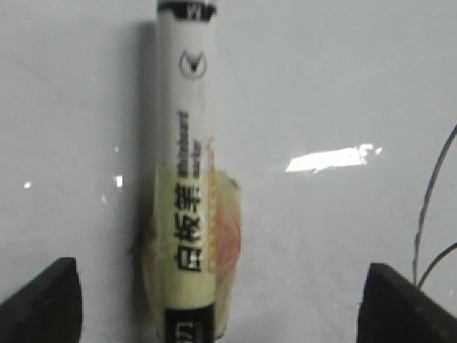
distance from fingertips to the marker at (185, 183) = 0.03 m.
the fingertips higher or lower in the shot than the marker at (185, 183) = Lower.
